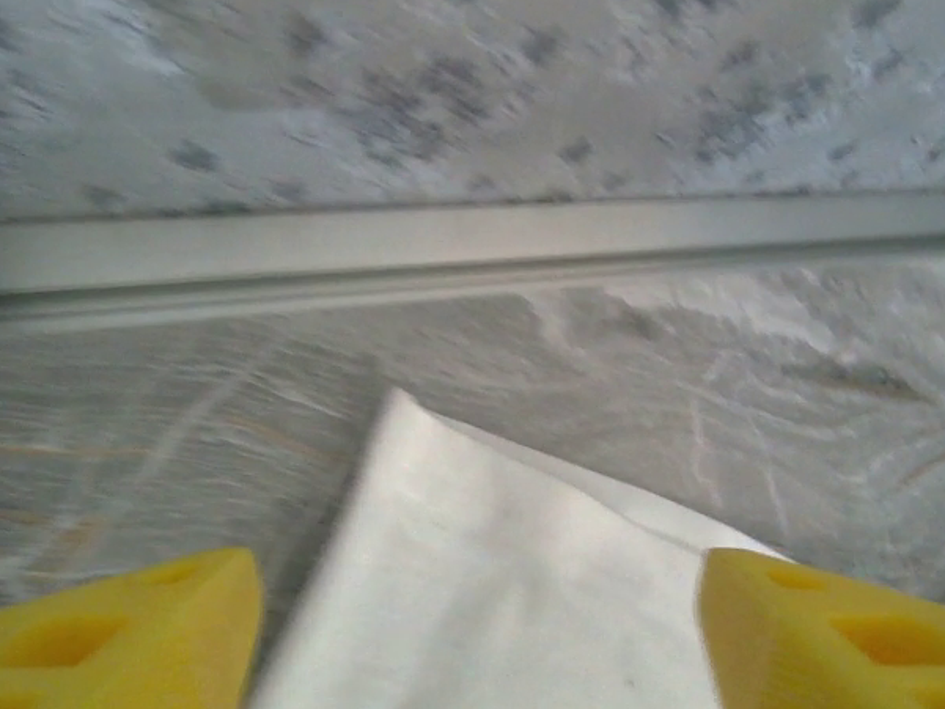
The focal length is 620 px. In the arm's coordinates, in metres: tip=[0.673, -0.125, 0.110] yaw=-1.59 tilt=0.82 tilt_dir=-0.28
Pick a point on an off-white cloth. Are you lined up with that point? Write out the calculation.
Off-white cloth: pixel (499, 585)
Going straight down, the gripper lands at: (400, 577)
Gap right in the image: about 0.028 m
Gap up in the image: about -0.002 m
Image right, in the arm's axes = (cos(yaw), sin(yaw)) = (cos(-1.59), sin(-1.59)) = (-0.019, -1.000)
Image up, in the arm's axes = (-sin(yaw), cos(yaw)) = (1.000, -0.019)
Move = gap right * image right + gap up * image up = 0.028 * (-0.019, -1.000) + (-0.002) * (1.000, -0.019) = (-0.003, -0.028) m
Target = tip + move = (0.673, -0.125) + (-0.003, -0.028) = (0.670, -0.153) m
Length of the move = sqrt((-0.003)^2 + (-0.028)^2) = 0.028 m
Lined up (within 0.02 m)? 0.028 >= 0.02, so no
